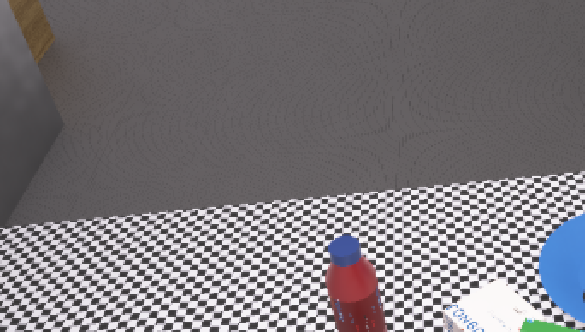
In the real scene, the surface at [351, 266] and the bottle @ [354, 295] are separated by 1.2 inches, point to point.
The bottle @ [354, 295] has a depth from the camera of 29.8 inches.
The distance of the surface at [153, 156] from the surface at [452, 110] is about 37.9 inches.
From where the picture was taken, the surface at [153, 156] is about 105.1 inches away.
